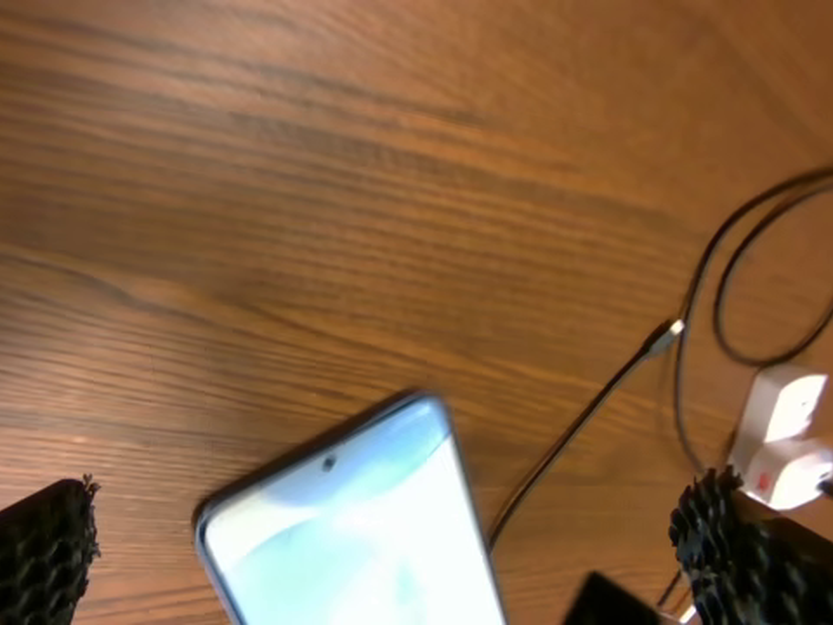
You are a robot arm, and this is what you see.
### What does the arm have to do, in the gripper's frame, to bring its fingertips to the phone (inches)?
left by 1 inch, down by 8 inches and forward by 7 inches

